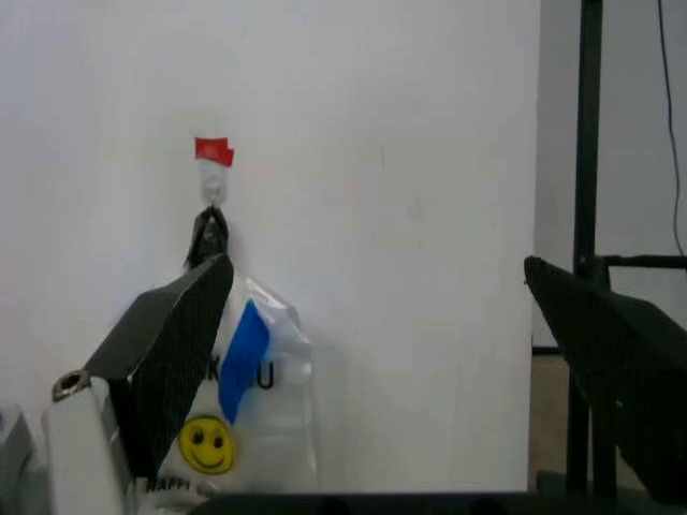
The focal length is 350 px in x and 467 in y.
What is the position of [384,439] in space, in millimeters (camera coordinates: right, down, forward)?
(70, 211, 549)

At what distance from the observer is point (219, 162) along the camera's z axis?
1.755 feet

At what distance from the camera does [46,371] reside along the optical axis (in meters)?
0.528

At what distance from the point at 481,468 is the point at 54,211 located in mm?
728

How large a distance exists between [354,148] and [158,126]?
0.301 m

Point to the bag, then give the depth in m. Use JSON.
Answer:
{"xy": [242, 420], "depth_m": 0.487}

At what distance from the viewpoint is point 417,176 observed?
0.548 metres

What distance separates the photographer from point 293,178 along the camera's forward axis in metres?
0.539

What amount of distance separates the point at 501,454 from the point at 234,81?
0.609 meters

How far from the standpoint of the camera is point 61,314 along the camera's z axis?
1.734 feet

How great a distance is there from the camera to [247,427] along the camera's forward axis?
19.17 inches

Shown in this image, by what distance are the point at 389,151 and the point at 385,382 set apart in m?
0.270

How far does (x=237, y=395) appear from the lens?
1.590ft

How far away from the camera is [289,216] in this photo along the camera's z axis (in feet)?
1.770

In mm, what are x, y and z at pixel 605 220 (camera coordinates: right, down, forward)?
(771, -87, 1006)
